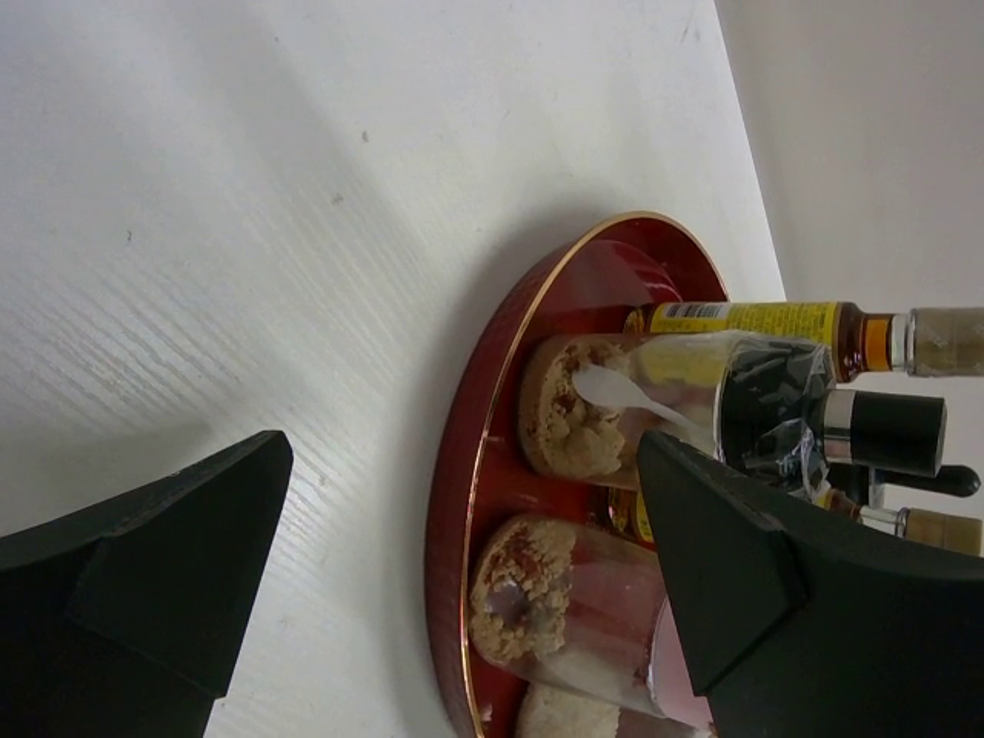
Compared with the jaws, the tray seen at [637, 260] is off to the right.
The gripper's remaining advance to be level with the tray seen at [637, 260] is 172 millimeters.
